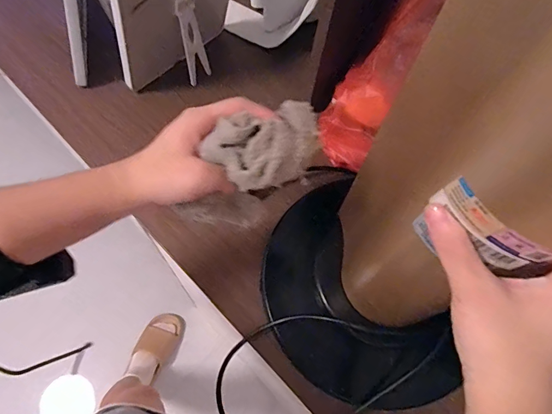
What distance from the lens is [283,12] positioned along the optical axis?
2.175 feet

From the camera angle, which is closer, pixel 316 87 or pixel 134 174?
pixel 134 174

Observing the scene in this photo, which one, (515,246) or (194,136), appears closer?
(515,246)

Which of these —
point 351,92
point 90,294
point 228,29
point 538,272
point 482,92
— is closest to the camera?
point 482,92

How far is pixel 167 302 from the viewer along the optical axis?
1.24 metres

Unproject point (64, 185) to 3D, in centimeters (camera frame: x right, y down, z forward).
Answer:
(-15.8, -1.6, 29.5)

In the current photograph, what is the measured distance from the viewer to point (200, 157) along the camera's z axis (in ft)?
1.00

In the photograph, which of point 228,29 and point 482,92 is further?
point 228,29

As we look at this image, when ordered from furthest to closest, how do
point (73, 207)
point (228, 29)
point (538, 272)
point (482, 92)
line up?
point (228, 29)
point (73, 207)
point (538, 272)
point (482, 92)

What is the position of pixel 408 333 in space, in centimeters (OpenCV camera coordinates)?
(14.9, 14.2, 46.5)

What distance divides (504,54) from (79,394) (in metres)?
1.00

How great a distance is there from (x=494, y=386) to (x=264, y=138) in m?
0.20

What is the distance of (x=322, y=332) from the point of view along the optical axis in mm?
499

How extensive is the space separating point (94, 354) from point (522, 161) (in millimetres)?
1214

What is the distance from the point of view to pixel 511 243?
22.0 centimetres

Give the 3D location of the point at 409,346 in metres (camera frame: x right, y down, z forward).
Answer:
(0.149, 0.156, 0.466)

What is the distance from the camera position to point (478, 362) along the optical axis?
9.13 inches

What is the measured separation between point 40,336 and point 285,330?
2.915ft

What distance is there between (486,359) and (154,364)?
1099mm

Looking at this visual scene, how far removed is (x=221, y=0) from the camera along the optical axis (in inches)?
23.39

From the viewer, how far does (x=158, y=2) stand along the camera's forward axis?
0.48m

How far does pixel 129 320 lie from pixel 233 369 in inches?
19.35

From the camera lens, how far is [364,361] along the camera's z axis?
0.49m
